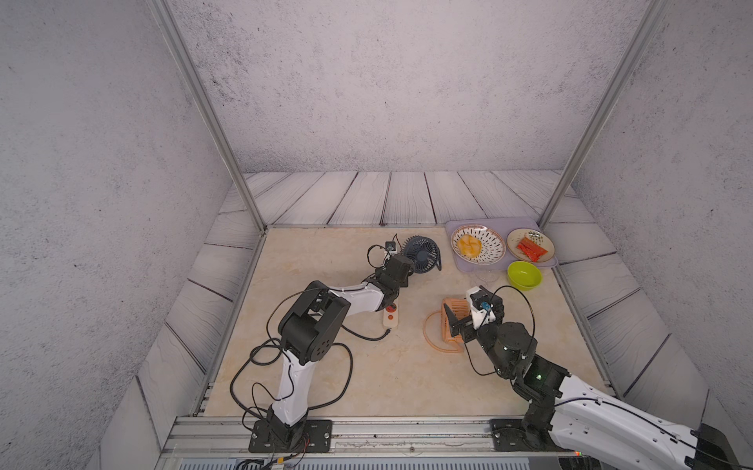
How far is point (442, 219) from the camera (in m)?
1.254
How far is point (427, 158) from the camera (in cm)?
103.9
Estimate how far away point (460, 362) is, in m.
0.869
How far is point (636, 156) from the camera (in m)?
0.797
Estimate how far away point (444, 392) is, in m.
0.820
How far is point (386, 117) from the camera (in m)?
0.931
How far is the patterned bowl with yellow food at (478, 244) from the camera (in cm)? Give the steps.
True size ≈ 20.4 cm
Edges: (451, 238), (505, 250)
Apparent size = √((505 − 451)² + (250 − 238)²) = 55 px
Focal length ≈ 300 px
Distance = focal length × true size / apparent size = 300 × 20.4 / 55 = 111.3 cm
